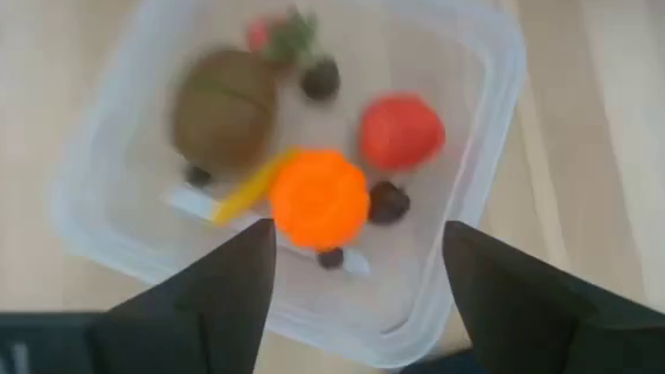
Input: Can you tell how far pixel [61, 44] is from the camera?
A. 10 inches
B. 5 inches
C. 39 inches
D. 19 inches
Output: A. 10 inches
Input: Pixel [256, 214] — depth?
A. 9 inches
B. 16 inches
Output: A. 9 inches
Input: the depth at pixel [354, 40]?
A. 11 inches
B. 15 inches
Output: A. 11 inches
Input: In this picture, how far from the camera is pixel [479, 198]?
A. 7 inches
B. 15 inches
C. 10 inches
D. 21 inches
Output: C. 10 inches
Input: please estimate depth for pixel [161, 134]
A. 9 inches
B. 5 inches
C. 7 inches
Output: A. 9 inches
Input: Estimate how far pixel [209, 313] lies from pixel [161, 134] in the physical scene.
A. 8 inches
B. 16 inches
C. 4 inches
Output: A. 8 inches
